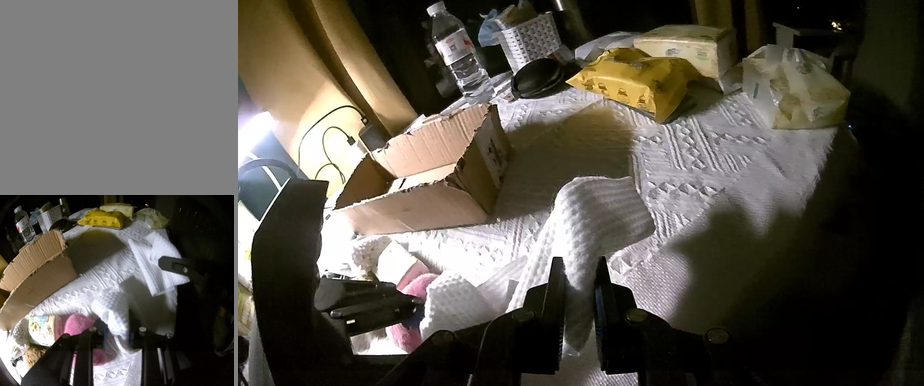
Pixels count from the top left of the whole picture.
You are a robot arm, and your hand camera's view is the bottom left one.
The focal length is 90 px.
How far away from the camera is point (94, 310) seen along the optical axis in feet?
0.297

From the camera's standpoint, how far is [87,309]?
0.129 metres

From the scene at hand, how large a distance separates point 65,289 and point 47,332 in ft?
0.274

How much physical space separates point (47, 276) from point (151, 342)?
0.471 feet

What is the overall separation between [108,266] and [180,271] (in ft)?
0.410

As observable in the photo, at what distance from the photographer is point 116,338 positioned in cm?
7.6

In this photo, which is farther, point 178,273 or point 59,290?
point 59,290

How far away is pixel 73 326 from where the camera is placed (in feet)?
0.290

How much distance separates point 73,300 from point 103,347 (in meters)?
0.093

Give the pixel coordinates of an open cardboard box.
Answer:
(36, 268)

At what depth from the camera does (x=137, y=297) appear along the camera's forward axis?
0.141 meters

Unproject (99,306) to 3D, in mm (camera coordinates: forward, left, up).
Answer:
(85, 17, -16)

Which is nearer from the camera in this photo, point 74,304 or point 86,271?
point 74,304

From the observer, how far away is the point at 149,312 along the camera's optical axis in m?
0.131

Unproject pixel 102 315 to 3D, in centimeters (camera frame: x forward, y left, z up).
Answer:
(8.1, 1.3, -2.4)

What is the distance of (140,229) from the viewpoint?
0.250m

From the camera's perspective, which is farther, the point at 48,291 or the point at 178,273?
the point at 48,291

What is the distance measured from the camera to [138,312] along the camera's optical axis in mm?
130

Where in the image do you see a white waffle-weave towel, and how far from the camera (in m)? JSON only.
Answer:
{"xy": [115, 306], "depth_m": 0.080}

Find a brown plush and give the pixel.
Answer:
[33,355]

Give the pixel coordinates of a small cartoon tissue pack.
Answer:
[42, 331]
